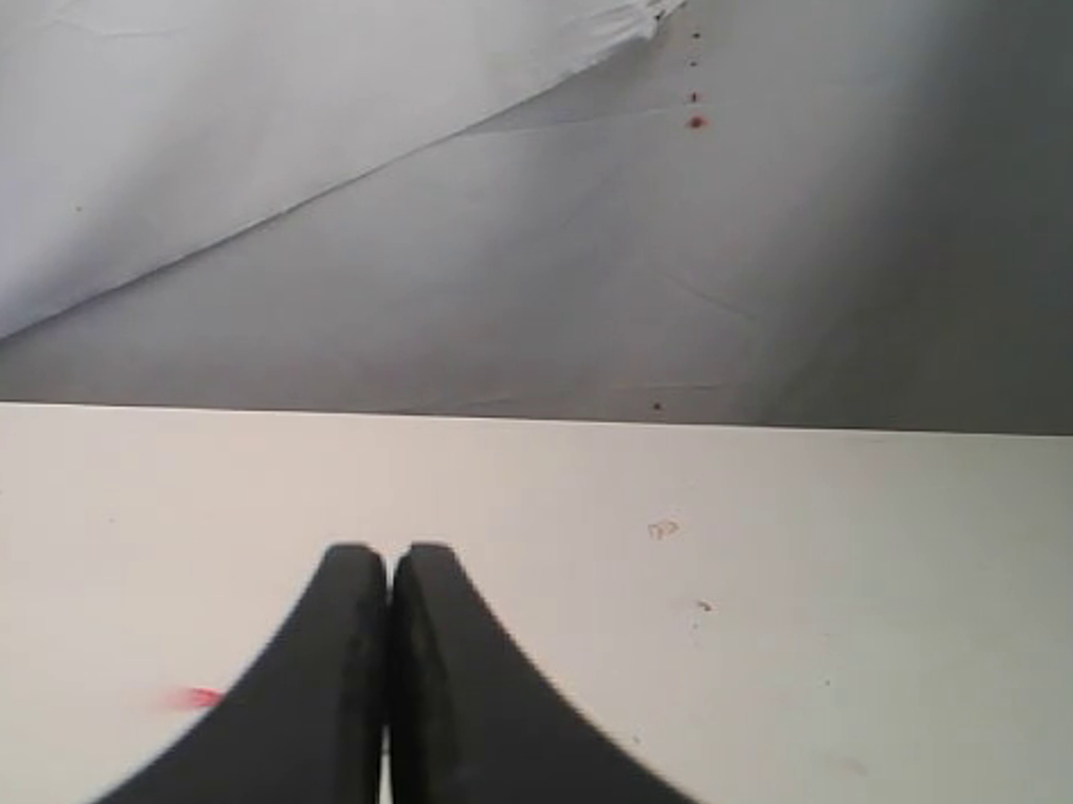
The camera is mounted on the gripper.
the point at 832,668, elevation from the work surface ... 0.0 centimeters.
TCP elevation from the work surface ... 22.5 centimeters.
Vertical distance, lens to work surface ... 30.1 centimeters.
